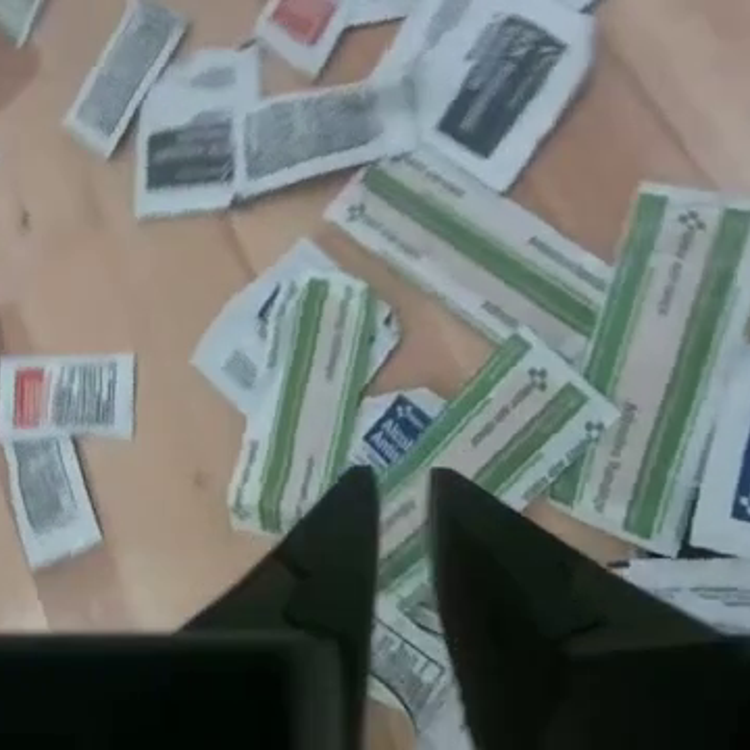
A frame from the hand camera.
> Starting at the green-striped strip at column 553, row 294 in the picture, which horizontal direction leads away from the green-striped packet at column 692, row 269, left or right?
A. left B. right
A
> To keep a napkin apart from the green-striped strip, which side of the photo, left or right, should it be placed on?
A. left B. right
A
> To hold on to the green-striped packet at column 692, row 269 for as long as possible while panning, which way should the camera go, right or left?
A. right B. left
A
